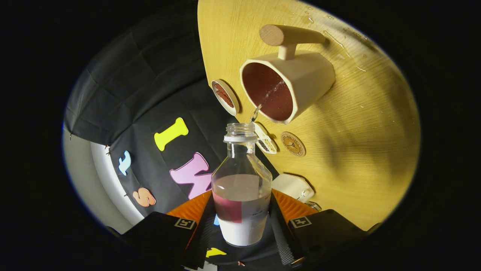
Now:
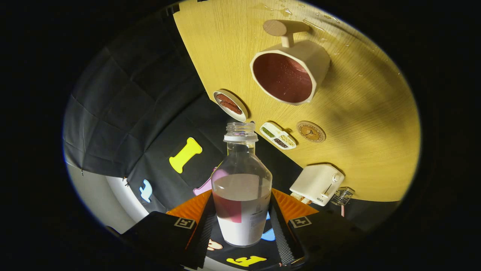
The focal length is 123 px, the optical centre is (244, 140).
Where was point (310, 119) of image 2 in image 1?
[295, 133]
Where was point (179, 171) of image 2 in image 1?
[161, 148]
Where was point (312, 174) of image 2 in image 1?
[286, 182]
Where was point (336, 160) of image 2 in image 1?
[310, 176]
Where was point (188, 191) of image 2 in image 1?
[165, 171]
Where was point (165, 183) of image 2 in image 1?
[144, 158]
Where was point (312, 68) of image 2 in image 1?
[299, 89]
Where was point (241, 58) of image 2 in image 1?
[245, 55]
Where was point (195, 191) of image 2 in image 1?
[172, 172]
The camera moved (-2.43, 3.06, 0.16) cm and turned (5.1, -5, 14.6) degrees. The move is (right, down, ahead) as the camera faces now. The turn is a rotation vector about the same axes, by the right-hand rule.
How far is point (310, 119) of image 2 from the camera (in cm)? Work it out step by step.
Match in image 1: (295, 133)
Lens distortion: too large to triangulate
Estimated depth ≈ 28.9 cm
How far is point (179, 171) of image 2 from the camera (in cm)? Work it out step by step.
Match in image 1: (161, 148)
Lens distortion: too large to triangulate
Estimated depth ≈ 78.5 cm
